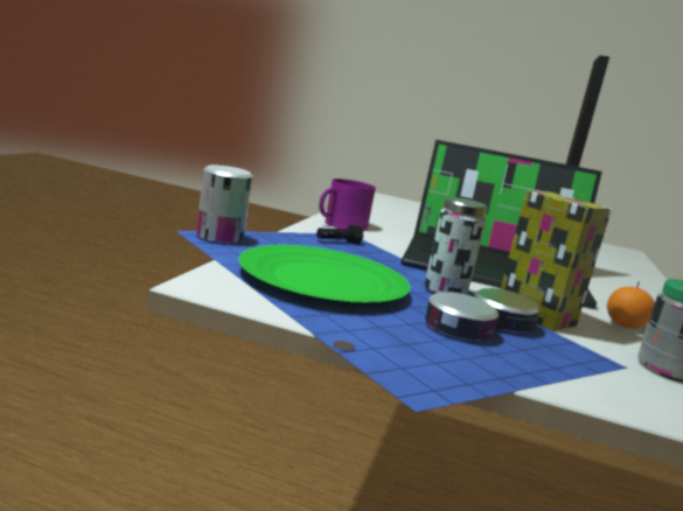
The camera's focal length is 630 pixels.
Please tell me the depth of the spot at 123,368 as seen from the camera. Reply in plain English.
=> Roughly 94.6 inches from the viewpoint.
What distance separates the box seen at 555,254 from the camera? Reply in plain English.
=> 33.1 inches or so.
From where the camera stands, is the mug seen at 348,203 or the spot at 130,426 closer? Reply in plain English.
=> The mug seen at 348,203, by the look of it.
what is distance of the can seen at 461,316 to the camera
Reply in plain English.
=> Its depth is about 29.1 inches.
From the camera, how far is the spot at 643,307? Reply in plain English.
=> About 35.3 inches from the camera.
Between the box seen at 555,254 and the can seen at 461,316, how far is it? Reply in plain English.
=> About 7.5 inches apart.
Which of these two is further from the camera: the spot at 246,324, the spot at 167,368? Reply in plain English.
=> The spot at 167,368 is further away.
